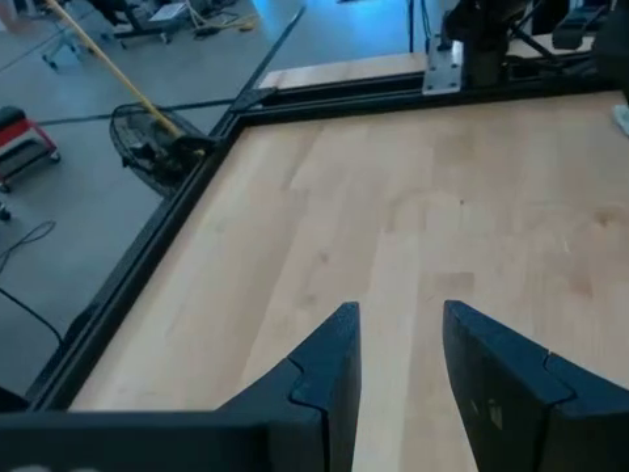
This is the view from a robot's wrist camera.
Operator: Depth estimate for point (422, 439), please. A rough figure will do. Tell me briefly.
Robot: Relative to the camera, point (422, 439) sits at a depth of 0.29 metres.
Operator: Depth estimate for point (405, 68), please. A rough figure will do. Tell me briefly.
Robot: Relative to the camera, point (405, 68) sits at a depth of 0.67 metres.
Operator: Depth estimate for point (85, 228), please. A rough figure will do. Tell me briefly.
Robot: Relative to the camera, point (85, 228) sits at a depth of 2.54 metres.
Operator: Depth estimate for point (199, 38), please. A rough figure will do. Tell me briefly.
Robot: Relative to the camera, point (199, 38) sits at a depth of 4.65 metres.
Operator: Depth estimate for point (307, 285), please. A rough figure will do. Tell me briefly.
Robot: Relative to the camera, point (307, 285) sits at a depth of 0.43 metres.
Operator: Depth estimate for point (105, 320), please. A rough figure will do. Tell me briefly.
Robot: Relative to the camera, point (105, 320) sits at a depth of 0.46 metres.
